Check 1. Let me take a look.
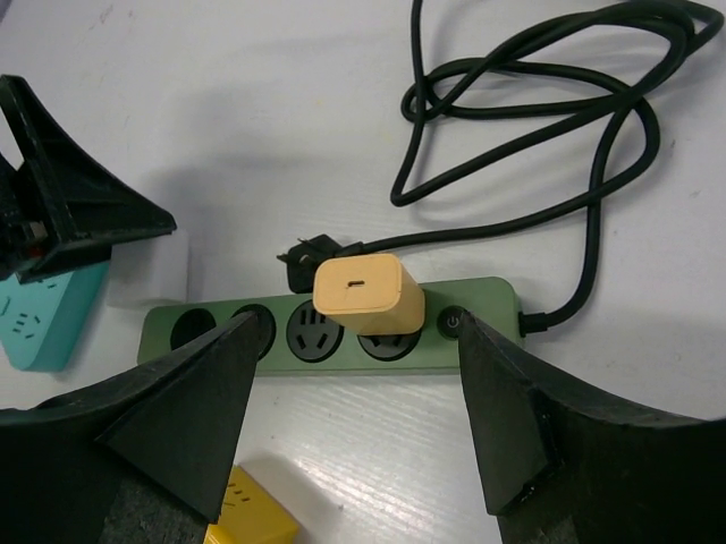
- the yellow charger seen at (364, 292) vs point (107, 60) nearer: the yellow charger seen at (364, 292)
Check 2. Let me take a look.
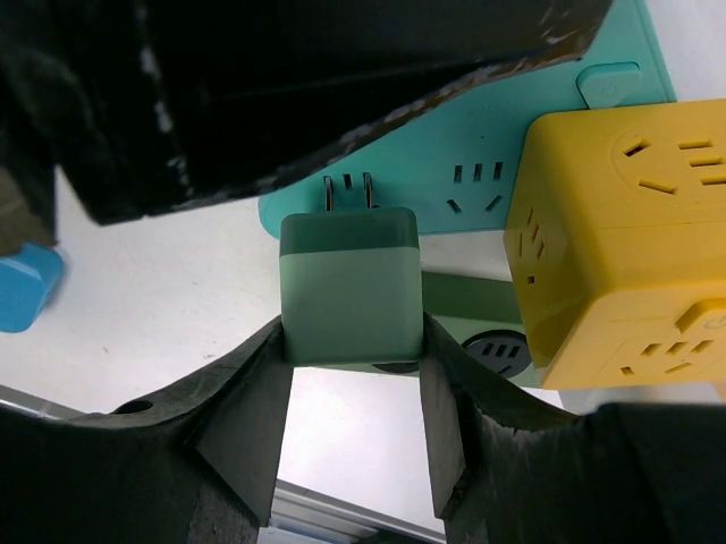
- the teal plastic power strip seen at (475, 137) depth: 5.1 inches
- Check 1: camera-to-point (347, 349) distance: 9.6 inches
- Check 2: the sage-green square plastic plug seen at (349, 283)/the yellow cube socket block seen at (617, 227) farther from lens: the sage-green square plastic plug
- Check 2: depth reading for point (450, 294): 8.1 inches
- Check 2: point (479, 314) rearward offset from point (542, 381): 2.8 inches
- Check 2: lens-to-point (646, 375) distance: 4.8 inches
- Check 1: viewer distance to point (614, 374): 8.5 inches
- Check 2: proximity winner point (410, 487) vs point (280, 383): point (280, 383)
